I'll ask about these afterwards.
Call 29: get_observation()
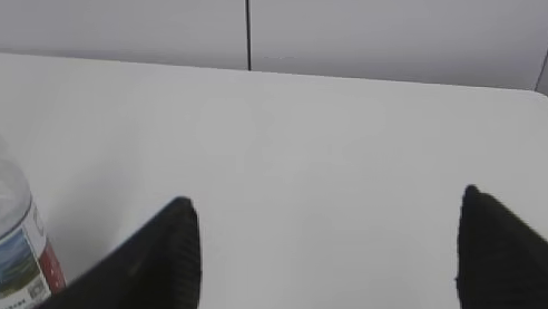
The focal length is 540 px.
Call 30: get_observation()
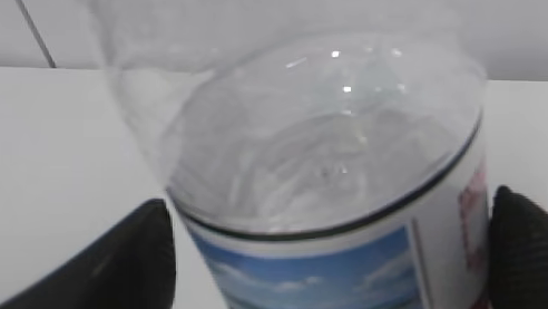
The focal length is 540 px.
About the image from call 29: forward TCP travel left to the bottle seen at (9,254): 16.4 cm
